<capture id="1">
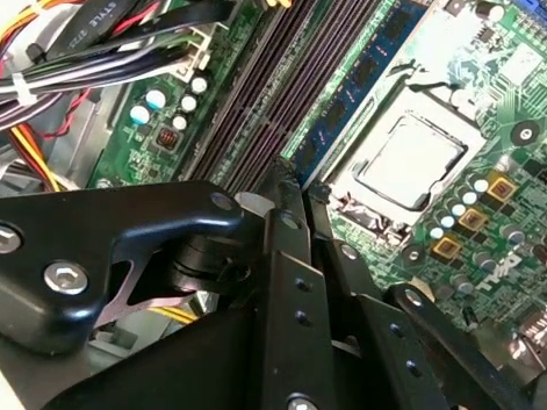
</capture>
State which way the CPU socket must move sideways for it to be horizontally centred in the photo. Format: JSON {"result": "left"}
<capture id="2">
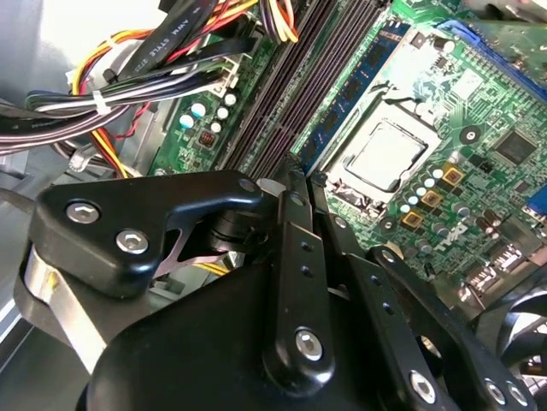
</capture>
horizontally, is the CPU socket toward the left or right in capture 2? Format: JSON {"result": "right"}
